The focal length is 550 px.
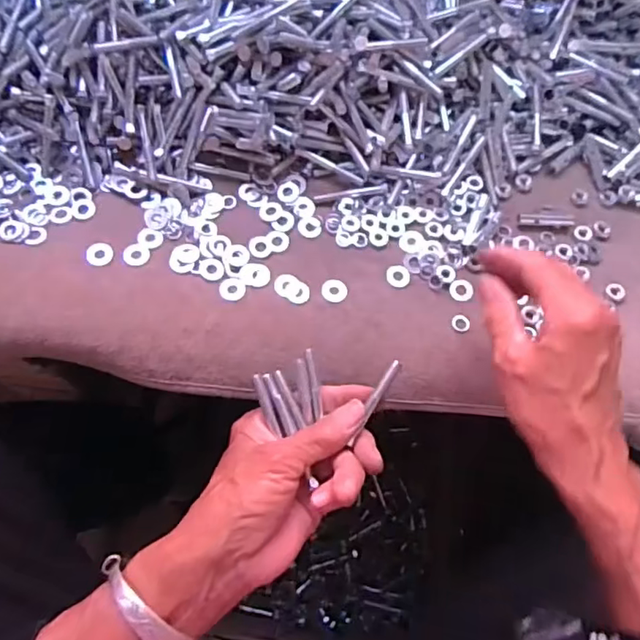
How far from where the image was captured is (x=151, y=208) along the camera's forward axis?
406 mm

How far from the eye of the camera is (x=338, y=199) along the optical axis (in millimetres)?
416

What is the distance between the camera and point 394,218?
413mm

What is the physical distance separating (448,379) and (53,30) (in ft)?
1.234

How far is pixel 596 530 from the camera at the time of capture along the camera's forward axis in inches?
10.48

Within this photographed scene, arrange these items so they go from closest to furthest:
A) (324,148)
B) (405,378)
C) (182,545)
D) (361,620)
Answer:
(182,545) < (405,378) < (324,148) < (361,620)

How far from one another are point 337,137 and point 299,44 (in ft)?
0.238

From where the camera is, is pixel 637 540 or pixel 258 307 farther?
pixel 258 307

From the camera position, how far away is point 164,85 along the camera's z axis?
15.95 inches

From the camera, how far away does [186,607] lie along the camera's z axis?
28.9 cm

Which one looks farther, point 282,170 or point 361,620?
point 361,620

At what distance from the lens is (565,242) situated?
16.38 inches

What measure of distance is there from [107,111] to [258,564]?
32.3 cm

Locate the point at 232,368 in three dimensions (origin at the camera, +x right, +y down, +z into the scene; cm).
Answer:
(-5.9, 3.3, 38.0)

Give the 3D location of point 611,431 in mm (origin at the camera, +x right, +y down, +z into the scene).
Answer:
(148, 56, 278)

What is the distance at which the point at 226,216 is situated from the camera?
0.407 metres

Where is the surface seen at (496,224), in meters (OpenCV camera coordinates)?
(0.134, -0.073, 0.410)

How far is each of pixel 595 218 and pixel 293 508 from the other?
0.316 metres

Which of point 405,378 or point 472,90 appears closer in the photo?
point 405,378

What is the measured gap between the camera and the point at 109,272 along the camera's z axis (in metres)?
0.387

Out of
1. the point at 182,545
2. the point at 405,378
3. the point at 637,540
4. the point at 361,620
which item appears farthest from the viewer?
the point at 361,620

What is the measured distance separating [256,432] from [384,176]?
217mm

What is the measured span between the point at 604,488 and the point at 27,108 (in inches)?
17.65
